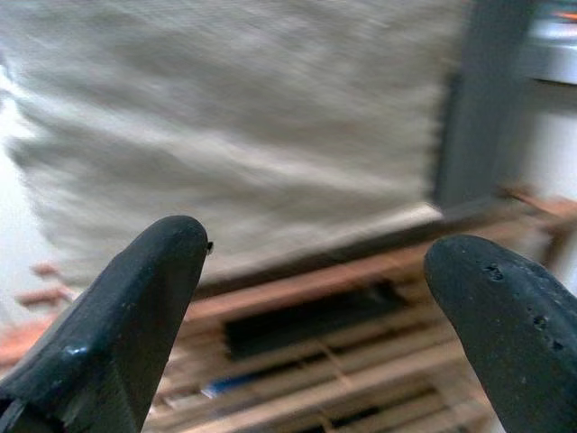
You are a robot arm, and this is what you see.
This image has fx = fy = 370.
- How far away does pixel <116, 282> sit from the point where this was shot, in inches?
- 2.6 in or so.
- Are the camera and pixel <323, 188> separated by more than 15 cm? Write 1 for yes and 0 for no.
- 1
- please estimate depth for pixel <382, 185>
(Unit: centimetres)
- Estimated at 38.2 cm.
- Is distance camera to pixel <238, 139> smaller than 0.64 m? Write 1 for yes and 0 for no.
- 1
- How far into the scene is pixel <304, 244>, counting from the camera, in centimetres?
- 37.7 cm from the camera.
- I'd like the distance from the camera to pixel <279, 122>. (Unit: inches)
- It's roughly 12.4 in from the lens.
